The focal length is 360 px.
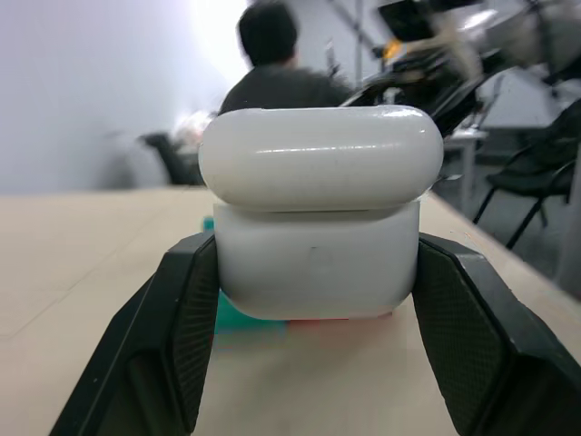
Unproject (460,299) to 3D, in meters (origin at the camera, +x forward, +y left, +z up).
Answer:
(0.068, -0.033, -0.016)

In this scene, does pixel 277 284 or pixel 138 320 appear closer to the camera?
pixel 138 320

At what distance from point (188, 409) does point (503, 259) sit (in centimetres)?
36.1

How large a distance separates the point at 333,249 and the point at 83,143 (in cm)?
101.9

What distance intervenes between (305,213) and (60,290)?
1.080 feet

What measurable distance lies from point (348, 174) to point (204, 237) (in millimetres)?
39

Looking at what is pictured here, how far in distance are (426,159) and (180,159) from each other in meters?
0.980

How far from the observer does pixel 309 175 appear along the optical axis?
0.075 metres

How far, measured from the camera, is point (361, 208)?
8.0cm

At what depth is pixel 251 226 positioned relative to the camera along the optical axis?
83 millimetres

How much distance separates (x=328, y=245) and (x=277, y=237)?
0.012 metres

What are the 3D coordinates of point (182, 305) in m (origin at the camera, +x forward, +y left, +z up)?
(0.065, 0.019, -0.016)

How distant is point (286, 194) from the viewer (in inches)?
3.03

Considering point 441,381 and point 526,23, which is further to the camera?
point 526,23

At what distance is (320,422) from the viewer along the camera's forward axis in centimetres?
16.6

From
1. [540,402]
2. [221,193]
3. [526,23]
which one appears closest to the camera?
[540,402]

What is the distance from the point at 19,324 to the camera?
0.890 ft

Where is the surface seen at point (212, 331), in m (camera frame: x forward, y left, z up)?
(0.083, 0.018, -0.026)

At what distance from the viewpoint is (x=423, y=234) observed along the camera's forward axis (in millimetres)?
93

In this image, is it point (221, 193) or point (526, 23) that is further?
point (526, 23)

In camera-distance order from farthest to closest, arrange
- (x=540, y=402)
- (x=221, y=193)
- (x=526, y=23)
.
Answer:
(x=526, y=23) → (x=221, y=193) → (x=540, y=402)

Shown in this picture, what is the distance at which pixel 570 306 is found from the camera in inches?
10.57

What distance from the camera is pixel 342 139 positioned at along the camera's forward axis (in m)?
0.076
